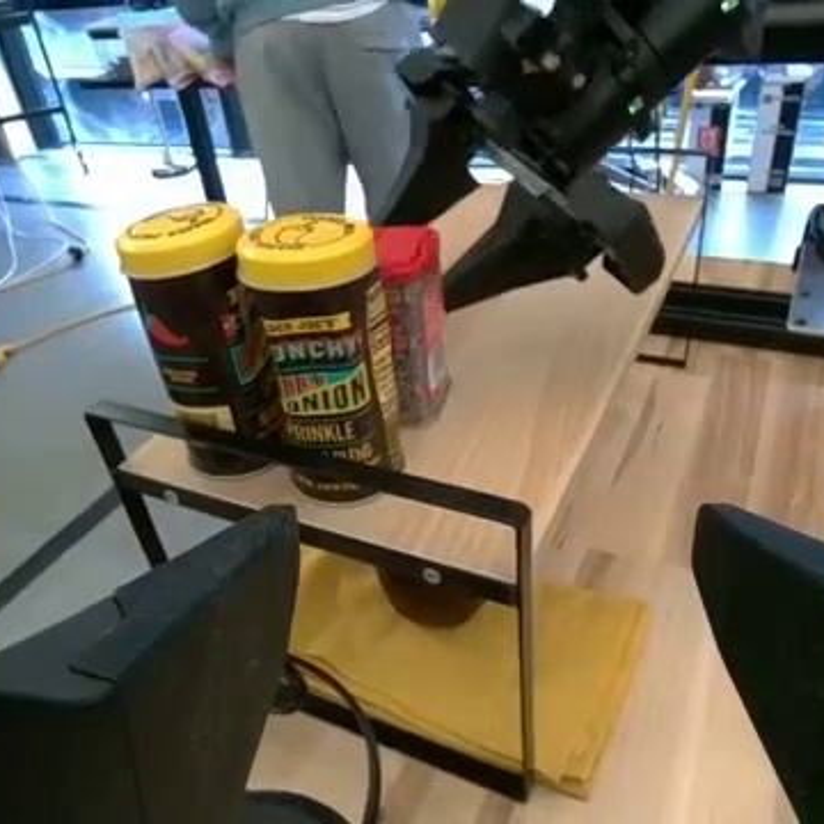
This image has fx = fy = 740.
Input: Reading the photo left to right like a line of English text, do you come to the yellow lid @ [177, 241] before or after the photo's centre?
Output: before
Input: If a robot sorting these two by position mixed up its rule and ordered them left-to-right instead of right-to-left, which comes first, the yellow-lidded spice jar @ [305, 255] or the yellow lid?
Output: the yellow lid
